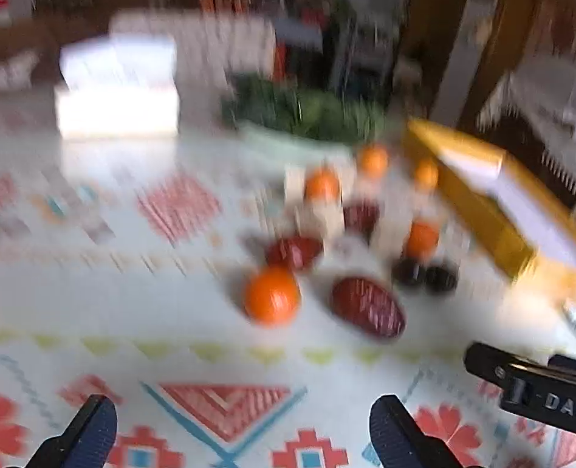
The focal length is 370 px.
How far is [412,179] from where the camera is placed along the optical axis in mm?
443

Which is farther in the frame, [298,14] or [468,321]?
[298,14]

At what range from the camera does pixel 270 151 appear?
0.41m

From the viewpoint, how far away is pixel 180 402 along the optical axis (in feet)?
0.50

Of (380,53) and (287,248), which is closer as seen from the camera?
(287,248)

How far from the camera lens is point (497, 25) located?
2118mm

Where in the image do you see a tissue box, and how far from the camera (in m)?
(118,107), 0.365 m

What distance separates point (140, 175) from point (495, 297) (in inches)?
12.88

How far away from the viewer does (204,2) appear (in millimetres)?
2135

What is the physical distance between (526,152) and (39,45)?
180.0cm

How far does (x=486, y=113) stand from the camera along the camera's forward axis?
1.67 meters

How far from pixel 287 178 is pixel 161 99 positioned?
18.4cm

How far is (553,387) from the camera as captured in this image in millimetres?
119

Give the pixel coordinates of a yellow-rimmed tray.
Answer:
[507, 204]

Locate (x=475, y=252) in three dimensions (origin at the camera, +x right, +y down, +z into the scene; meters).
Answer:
(0.186, 0.012, 0.338)

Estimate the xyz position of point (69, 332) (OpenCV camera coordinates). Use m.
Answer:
(-0.115, 0.049, 0.167)

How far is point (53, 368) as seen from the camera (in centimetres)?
14.8

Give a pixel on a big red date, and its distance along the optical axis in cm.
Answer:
(368, 307), 20.7 cm

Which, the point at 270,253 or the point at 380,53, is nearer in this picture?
the point at 270,253

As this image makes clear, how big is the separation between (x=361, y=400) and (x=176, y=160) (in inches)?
10.80
